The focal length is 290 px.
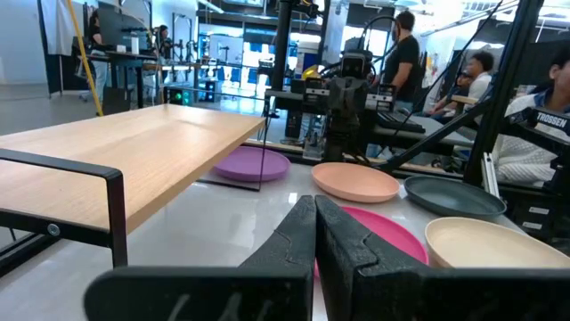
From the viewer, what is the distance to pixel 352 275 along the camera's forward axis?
0.200 ft

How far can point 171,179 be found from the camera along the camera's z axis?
0.228m

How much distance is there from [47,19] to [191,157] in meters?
5.876

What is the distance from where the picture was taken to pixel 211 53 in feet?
14.331

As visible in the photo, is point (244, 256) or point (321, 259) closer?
point (321, 259)

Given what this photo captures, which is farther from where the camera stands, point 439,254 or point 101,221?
point 439,254

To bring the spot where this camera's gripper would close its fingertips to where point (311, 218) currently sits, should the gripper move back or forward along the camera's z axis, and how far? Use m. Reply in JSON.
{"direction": "back", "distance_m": 0.025}

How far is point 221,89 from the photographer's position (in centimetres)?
438.6

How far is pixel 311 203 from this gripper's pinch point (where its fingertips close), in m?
0.014

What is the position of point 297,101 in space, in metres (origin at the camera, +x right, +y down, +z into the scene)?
(0.036, -0.231, 1.082)

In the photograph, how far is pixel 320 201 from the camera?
9.9 centimetres

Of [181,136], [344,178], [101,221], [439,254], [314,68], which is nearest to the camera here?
[101,221]

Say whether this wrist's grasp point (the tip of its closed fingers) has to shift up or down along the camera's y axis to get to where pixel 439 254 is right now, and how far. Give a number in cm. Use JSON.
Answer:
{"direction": "down", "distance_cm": 10.8}

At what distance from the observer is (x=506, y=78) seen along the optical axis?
647 mm

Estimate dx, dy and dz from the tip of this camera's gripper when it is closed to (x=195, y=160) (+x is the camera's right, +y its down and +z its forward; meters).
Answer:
(-0.097, -0.021, 0.164)

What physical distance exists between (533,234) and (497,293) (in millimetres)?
954

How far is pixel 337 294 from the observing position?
73mm

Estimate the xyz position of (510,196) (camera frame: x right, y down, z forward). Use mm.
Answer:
(573, 86, 731)

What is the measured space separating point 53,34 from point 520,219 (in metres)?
6.056

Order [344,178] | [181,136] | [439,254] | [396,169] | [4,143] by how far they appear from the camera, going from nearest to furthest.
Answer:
[4,143], [181,136], [439,254], [344,178], [396,169]

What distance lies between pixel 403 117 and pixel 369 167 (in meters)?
0.553

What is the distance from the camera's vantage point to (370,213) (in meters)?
0.480

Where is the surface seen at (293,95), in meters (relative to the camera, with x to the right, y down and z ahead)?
(0.023, -0.253, 1.089)

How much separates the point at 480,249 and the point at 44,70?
6174 millimetres

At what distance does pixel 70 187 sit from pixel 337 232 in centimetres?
19.8

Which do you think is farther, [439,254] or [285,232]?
[439,254]

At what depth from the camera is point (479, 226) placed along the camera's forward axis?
1.572 feet
